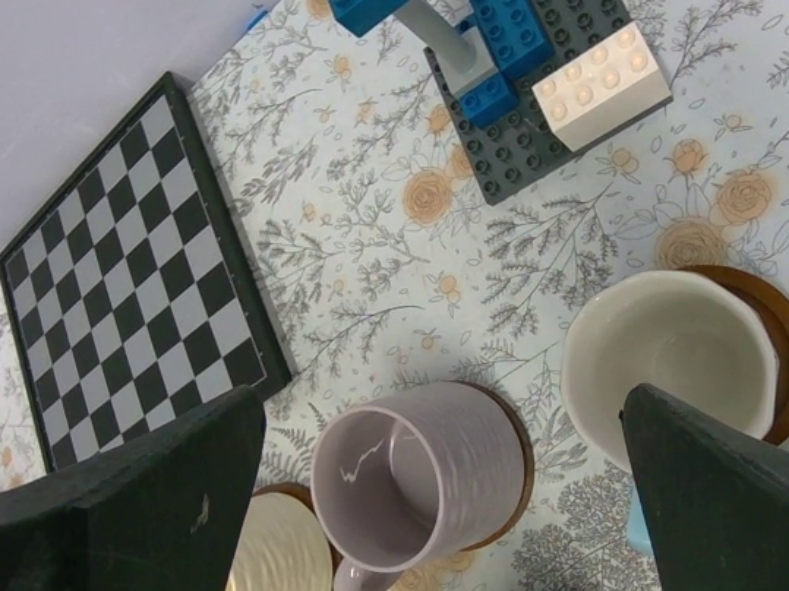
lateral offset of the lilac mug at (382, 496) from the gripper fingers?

left 4.0 cm

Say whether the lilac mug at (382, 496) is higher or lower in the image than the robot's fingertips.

lower

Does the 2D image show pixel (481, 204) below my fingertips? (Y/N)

N

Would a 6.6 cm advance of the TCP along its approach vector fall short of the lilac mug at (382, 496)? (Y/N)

Y

